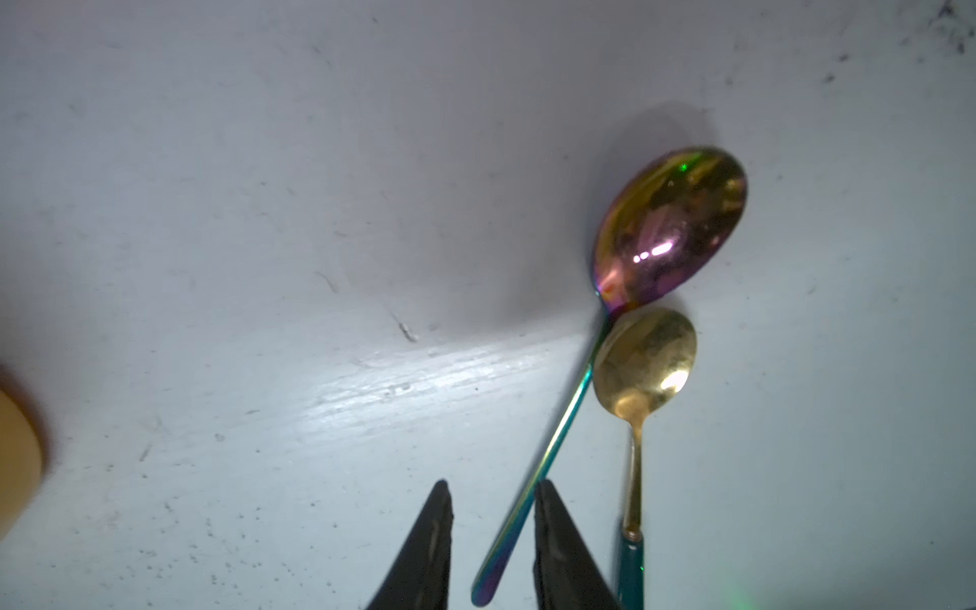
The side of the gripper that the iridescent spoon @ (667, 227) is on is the right.
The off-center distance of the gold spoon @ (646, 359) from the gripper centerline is 5.5 cm to the right.
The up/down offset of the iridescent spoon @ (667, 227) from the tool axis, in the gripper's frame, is 6.2 cm up.
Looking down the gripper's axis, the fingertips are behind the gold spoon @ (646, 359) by 3.6 cm.
